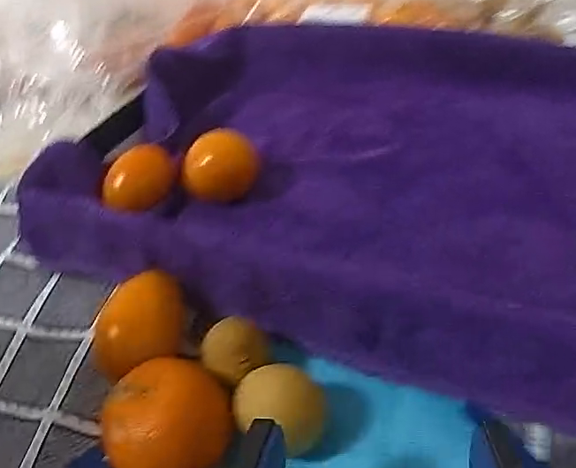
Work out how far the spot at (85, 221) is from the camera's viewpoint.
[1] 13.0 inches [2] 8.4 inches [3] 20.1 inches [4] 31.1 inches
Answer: [2]
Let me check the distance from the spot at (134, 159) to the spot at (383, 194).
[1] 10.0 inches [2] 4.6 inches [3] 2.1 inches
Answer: [2]
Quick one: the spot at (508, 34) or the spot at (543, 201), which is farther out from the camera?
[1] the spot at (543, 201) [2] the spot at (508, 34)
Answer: [2]
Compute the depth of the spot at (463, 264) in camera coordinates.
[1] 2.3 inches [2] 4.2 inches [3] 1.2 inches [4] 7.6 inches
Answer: [4]
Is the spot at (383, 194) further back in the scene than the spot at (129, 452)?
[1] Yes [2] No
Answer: [1]
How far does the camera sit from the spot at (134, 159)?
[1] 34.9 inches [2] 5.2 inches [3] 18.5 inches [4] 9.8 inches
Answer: [4]
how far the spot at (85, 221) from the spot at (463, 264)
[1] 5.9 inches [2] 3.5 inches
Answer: [1]
